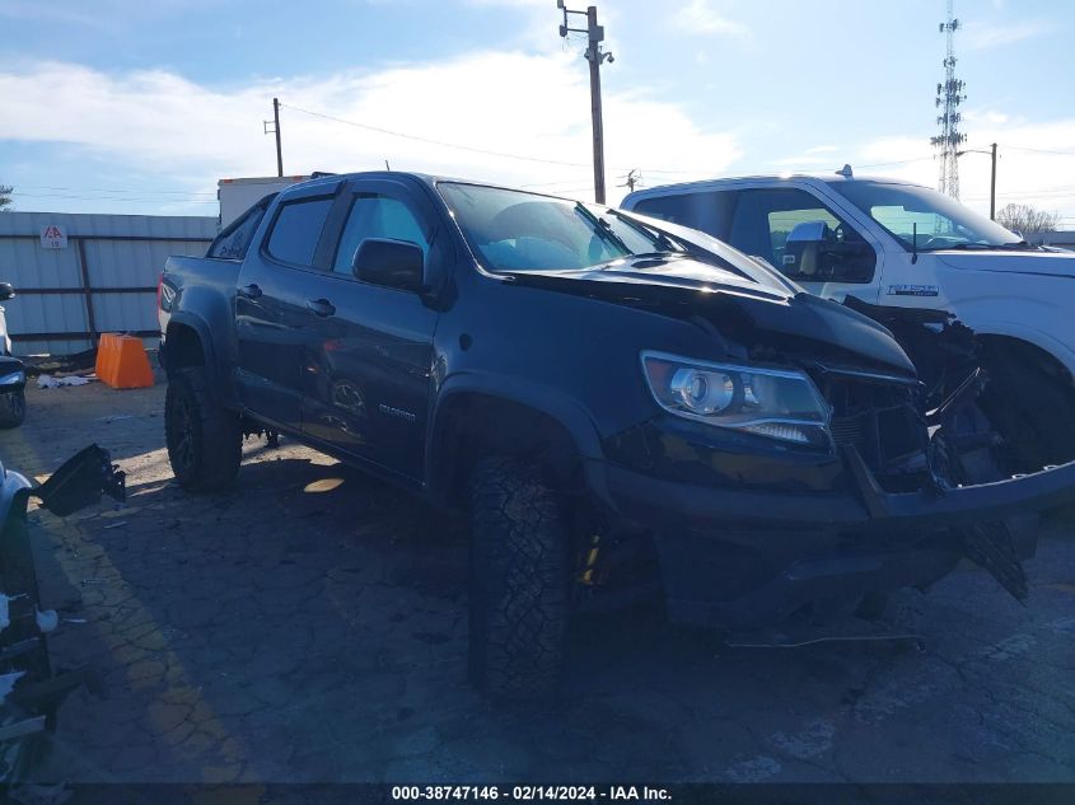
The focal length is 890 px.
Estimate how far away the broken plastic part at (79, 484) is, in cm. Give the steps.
Opposite edges: (41, 507), (109, 453)
Actual size: about 27.3 cm
Apparent size = sqrt((109 - 41)^2 + (507 - 453)^2) = 87 px
Distance = focal length * actual size / apparent size = 890 * 27.3 / 87 = 279.3 cm
